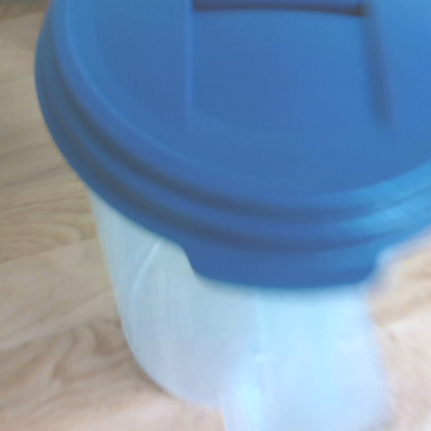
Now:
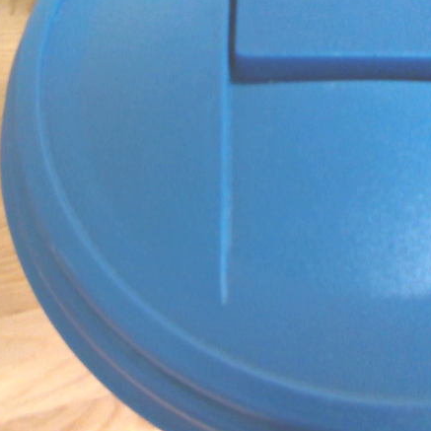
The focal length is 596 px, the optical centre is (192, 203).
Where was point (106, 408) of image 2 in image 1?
[65, 342]
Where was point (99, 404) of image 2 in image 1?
[58, 339]
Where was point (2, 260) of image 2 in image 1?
out of view
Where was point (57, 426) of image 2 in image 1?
[22, 358]
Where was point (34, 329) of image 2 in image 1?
out of view
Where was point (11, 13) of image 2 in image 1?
out of view
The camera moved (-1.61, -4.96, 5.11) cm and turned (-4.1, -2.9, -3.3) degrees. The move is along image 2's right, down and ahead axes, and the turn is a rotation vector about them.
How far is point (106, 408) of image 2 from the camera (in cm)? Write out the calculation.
In image 1: (65, 342)
Lens distortion: small
Without the rotation = (65, 342) rotated by (4.1, 2.9, 3.3) degrees = (91, 290)
Parallax in y = 290 − 408 = -118 px
Pixels from centre = 290 − 203 = 87 px
Depth = (focal length × move down − pixels from centre × move ahead) ÷ parallax = (596 × (-4.96) − 87 × 5.11) ÷ (-118) = (-2956.16 − 444.57) ÷ (-118) = -3400.73 ÷ (-118) = 28.8 cm
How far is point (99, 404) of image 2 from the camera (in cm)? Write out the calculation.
In image 1: (58, 339)
Lens distortion: small
Without the rotation = (58, 339) rotated by (4.1, 2.9, 3.3) degrees = (85, 287)
Parallax in y = 287 − 404 = -117 px
Pixels from centre = 287 − 203 = 84 px
Depth = (focal length × move down − pixels from centre × move ahead) ÷ parallax = (596 × (-4.96) − 84 × 5.11) ÷ (-117) = (-2956.16 − 429.24) ÷ (-117) = -3385.4 ÷ (-117) = 28.9 cm
